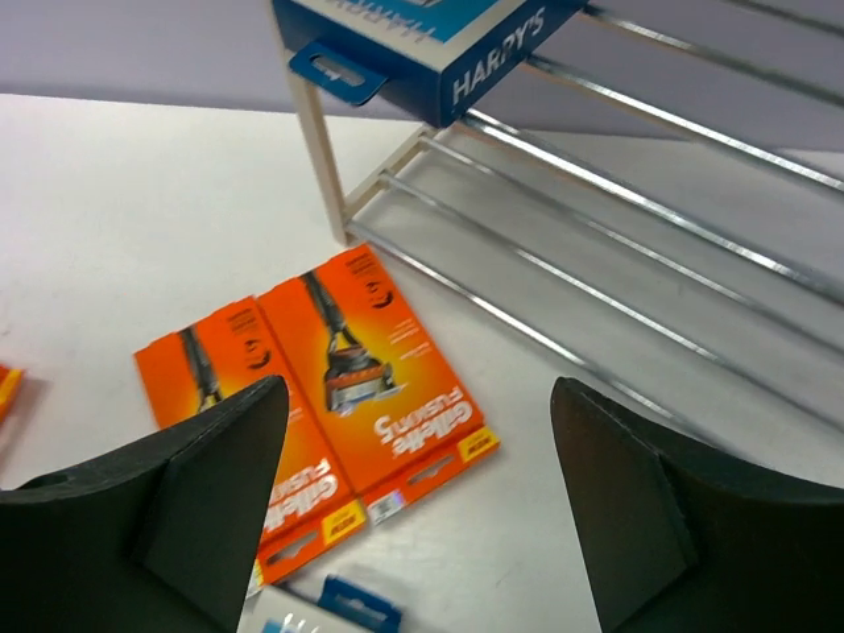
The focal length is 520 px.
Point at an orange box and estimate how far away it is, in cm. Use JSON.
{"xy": [400, 418], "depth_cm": 35.7}
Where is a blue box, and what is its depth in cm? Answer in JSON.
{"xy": [431, 56], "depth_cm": 22.8}
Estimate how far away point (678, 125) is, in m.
0.249
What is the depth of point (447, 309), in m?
0.424
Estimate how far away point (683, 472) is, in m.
0.075
